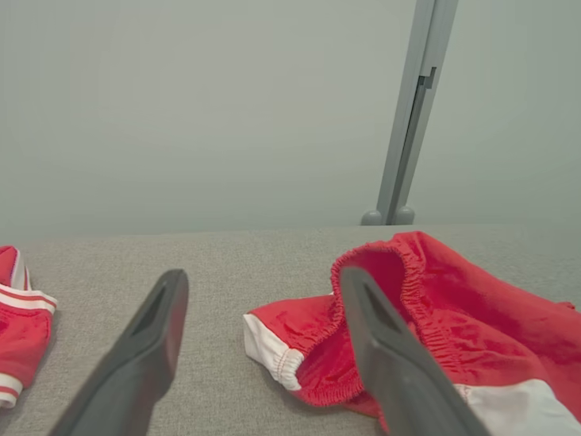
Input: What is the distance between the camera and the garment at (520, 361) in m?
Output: About 0.194m.
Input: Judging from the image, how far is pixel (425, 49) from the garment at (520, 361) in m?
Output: About 0.599m.
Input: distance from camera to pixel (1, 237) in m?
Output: About 0.690m.
